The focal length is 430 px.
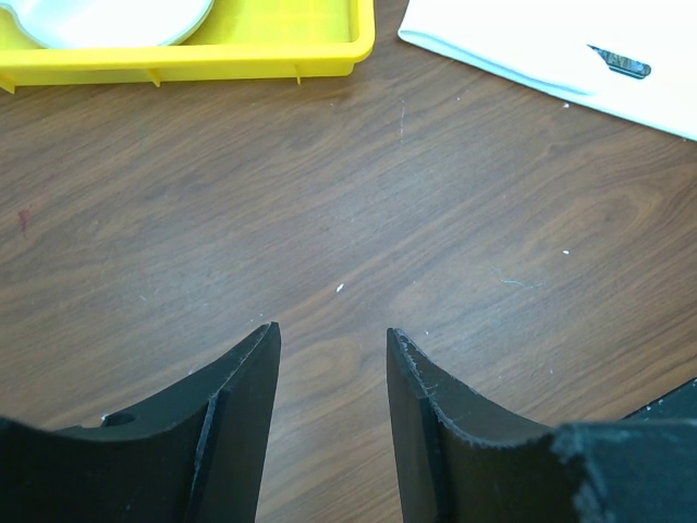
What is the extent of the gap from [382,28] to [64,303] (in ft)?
1.249

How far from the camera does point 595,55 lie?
0.395 m

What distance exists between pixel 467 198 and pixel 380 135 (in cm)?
10.0

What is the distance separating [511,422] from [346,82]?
0.378 m

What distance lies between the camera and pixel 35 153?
1.223 feet

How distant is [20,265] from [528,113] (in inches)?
18.97

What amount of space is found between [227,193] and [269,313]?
0.374 ft

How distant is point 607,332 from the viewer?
396 millimetres

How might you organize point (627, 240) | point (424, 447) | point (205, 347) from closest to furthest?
point (424, 447) < point (205, 347) < point (627, 240)

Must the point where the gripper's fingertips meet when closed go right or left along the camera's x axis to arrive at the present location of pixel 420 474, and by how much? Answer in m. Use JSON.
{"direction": "right", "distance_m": 0.020}

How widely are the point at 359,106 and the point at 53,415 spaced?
1.262 feet

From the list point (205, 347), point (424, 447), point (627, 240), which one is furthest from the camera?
point (627, 240)

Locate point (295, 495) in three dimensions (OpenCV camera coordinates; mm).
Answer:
(-53, 203, 372)

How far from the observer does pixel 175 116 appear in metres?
0.381

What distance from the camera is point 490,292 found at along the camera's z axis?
1.282ft

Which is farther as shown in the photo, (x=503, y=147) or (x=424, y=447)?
(x=503, y=147)

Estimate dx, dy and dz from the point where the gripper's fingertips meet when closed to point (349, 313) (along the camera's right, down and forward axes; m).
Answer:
(0.002, 0.019, 0.234)

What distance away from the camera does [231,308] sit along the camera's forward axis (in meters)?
0.376

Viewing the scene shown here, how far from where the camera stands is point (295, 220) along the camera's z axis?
1.258 ft

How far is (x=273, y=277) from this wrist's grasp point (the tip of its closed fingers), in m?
0.241

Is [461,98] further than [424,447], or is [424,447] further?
[461,98]

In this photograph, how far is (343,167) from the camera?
38.8cm

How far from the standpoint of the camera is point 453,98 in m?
0.397

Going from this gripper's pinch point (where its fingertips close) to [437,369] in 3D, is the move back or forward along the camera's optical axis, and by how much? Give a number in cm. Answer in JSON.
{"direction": "back", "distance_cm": 4.8}

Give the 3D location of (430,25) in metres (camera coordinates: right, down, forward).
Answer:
(0.068, -0.218, 0.383)

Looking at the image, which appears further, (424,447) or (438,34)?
(438,34)

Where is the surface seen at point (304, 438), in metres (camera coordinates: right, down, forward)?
(-0.045, 0.154, 0.375)
